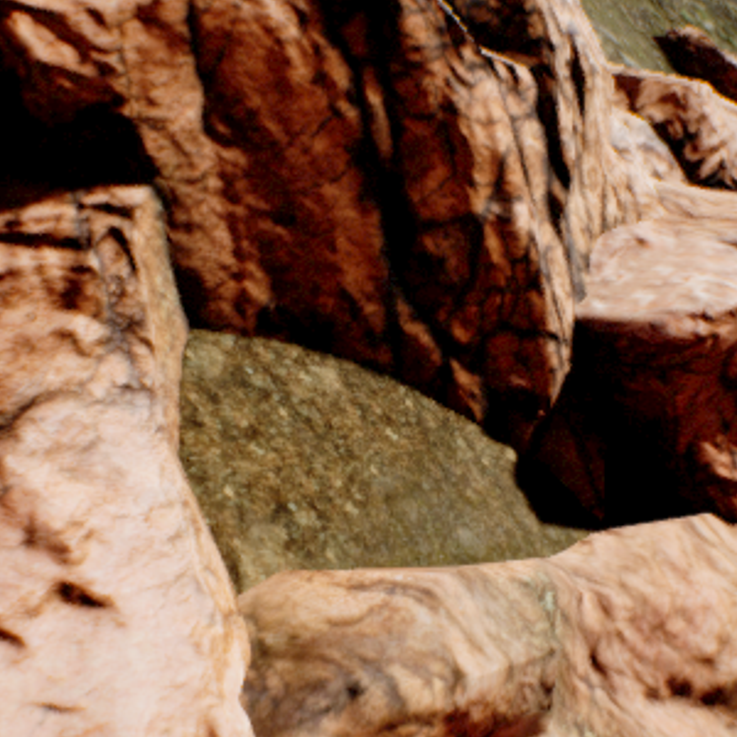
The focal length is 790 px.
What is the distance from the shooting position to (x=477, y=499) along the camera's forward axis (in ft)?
54.6

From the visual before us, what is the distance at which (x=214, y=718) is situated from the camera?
9.67 m

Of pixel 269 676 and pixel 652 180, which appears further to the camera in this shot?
pixel 652 180

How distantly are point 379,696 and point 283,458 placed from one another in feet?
18.3

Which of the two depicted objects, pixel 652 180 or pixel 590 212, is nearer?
pixel 590 212

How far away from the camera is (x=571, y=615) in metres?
15.2

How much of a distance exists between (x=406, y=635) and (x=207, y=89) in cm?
1105

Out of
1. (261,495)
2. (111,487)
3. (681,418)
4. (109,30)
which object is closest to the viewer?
(111,487)

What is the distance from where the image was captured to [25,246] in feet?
48.0

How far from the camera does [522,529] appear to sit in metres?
16.8

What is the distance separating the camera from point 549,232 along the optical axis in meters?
19.3

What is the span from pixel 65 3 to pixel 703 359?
1524cm

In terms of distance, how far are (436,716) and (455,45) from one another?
1385 centimetres

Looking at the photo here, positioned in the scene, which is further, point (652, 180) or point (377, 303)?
point (652, 180)

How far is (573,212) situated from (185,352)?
36.4 ft

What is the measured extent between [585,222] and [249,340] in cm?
1030

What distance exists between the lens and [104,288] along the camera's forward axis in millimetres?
14057

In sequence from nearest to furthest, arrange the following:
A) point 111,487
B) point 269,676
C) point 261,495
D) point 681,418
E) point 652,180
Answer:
point 269,676 → point 111,487 → point 261,495 → point 681,418 → point 652,180

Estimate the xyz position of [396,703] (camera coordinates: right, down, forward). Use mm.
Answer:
(425, 4741, 10707)

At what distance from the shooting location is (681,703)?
1486 centimetres

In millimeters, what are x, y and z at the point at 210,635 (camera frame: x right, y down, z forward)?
(-2138, 3700, 10759)

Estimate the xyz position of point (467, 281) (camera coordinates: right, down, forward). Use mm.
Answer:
(2314, -1899, 17801)

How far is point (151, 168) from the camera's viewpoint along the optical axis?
15692mm
